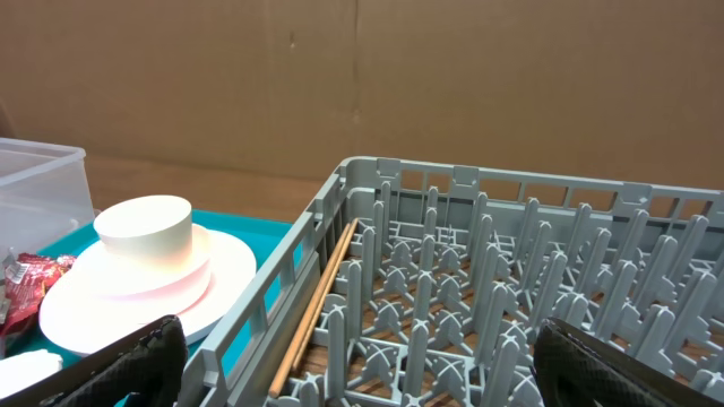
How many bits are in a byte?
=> Eight bits
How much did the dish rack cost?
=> Can't tell from the photo
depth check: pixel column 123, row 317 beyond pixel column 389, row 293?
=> no
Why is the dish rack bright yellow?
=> The dish rack isn't yellow; it's grey.
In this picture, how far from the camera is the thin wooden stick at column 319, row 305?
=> 0.319 m
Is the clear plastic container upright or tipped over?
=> Upright
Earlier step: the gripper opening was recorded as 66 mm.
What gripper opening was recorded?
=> The recorded gripper opening was 66 mm.
